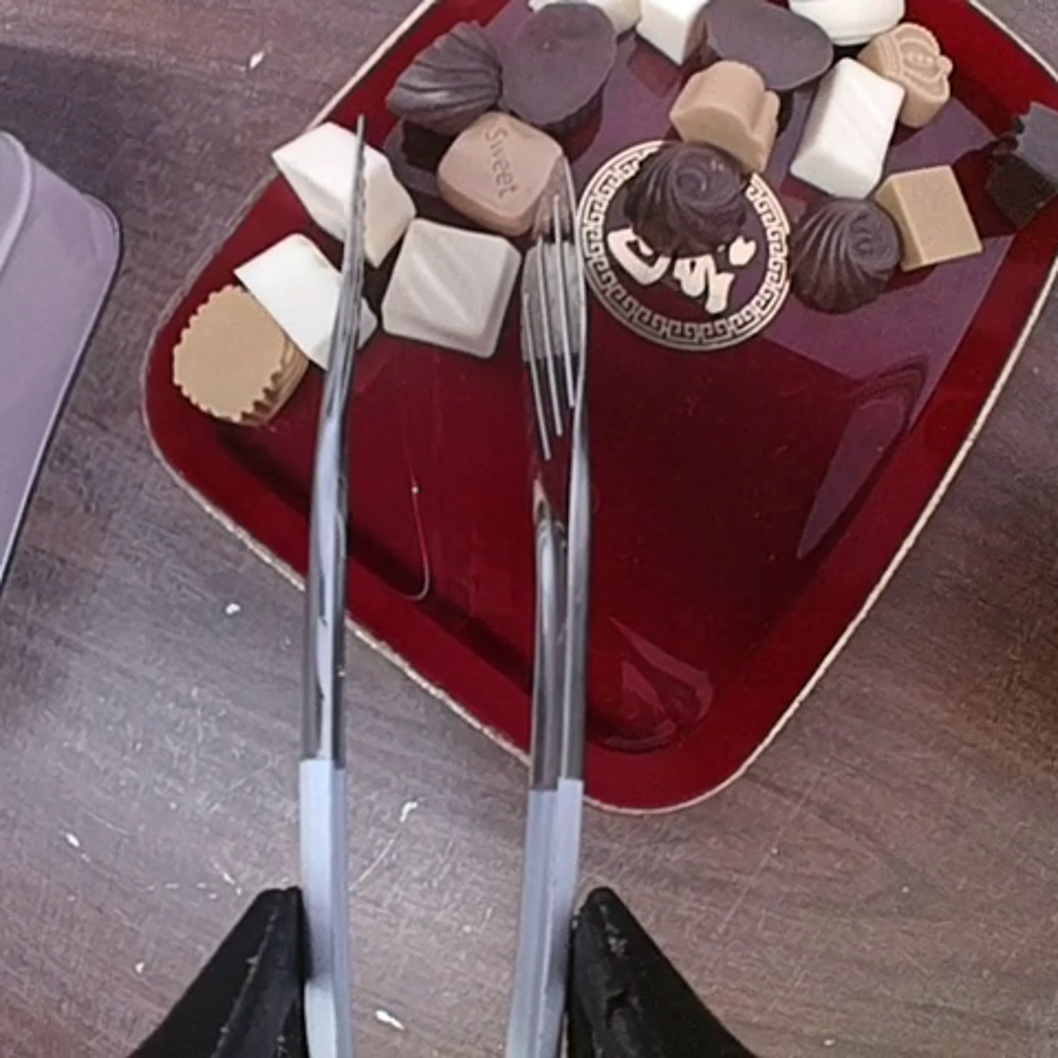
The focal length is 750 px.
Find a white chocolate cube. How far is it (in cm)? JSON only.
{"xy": [455, 276], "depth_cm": 15.7}
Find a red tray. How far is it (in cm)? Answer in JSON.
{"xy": [774, 468], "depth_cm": 16.7}
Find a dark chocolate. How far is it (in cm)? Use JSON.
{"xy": [843, 241], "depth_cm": 14.8}
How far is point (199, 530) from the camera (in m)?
0.183
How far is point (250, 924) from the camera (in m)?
0.080
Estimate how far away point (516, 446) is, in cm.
17.3
